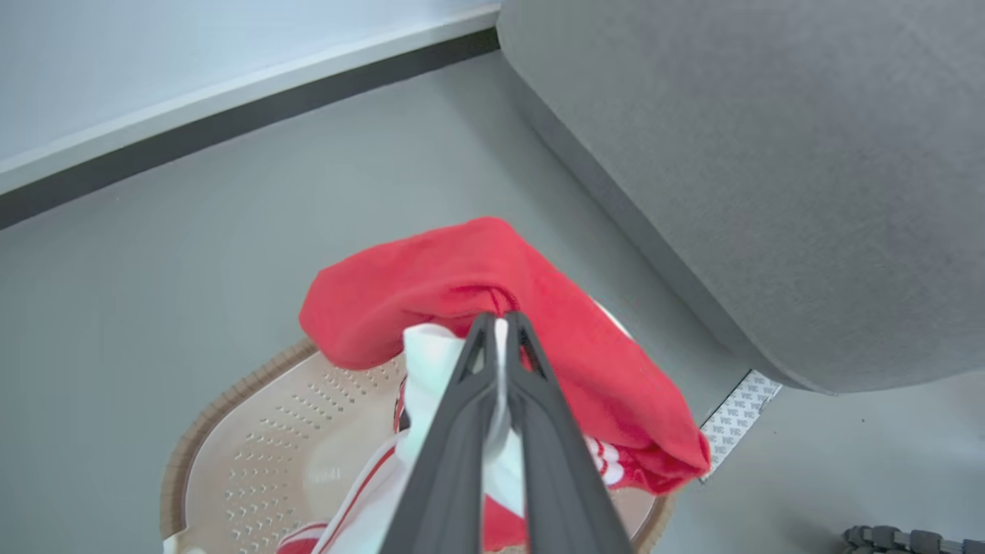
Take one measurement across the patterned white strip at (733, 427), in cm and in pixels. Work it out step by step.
Actual span ~ 4.9 cm
Edges: (713, 411), (744, 436)
Span in pixels = sqrt((744 - 713)**2 + (436 - 411)**2) = 40 px
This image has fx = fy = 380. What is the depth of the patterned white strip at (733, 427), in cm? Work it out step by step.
Distance = focal length * actual span / span in pixels = 380 * 4.9 / 40 = 46.6 cm
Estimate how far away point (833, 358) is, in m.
0.30
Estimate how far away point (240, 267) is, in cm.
41.6
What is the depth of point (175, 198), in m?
0.43
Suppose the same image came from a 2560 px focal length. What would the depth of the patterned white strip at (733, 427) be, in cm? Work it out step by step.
Distance = focal length * actual span / span in pixels = 2560 * 4.9 / 40 = 313.6 cm
